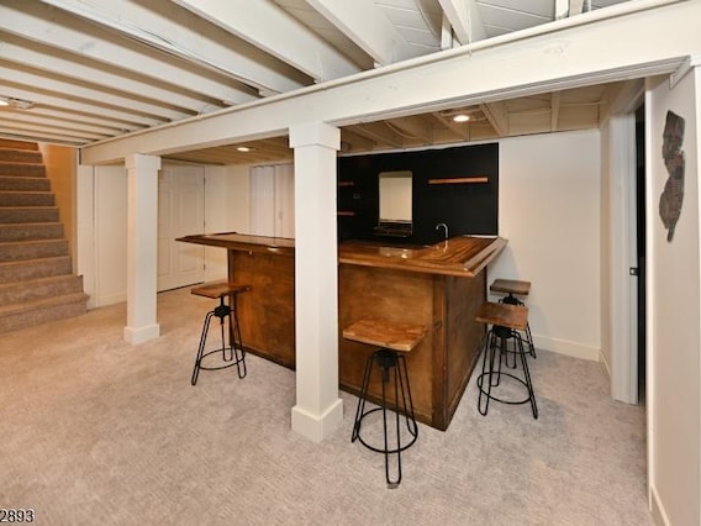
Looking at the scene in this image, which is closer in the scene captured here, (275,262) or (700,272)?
(700,272)

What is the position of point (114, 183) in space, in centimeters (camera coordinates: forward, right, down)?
(507, -342, -116)

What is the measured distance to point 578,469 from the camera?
5.93 ft

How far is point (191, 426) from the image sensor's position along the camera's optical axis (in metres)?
2.29

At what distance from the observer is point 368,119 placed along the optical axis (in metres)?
1.96

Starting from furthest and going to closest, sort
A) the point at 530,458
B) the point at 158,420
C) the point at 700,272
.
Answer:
the point at 158,420 → the point at 530,458 → the point at 700,272

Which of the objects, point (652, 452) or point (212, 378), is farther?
point (212, 378)

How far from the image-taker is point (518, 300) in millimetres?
3332

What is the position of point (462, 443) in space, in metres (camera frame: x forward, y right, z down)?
(2.06, 0.69, 1.11)

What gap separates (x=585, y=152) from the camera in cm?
316

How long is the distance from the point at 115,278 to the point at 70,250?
2.14 feet

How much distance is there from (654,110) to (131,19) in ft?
7.92

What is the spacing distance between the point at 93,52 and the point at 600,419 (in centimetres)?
375

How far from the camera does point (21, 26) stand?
5.28ft

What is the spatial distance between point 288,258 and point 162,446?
158 cm

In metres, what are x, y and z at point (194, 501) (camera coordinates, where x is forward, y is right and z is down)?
(1.69, -0.76, 1.16)

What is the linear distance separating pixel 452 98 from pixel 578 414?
2.26 m

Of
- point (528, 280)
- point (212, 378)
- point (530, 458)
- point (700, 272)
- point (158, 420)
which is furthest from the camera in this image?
point (528, 280)

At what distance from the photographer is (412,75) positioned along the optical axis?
5.60ft

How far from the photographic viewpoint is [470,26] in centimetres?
146

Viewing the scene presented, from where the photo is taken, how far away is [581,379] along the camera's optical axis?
280 centimetres

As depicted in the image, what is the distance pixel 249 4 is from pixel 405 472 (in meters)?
2.41

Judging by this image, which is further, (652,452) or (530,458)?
(530,458)
